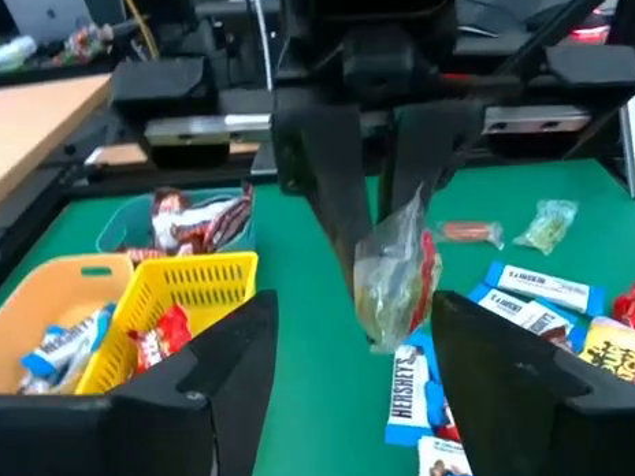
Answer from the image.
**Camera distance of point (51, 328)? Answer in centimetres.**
41.2 centimetres.

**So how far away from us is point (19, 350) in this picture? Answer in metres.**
0.378 metres.

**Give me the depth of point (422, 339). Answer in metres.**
0.365 metres.

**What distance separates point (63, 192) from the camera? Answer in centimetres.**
62.4 centimetres.

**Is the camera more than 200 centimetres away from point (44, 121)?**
No.

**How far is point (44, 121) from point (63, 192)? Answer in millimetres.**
357 millimetres.

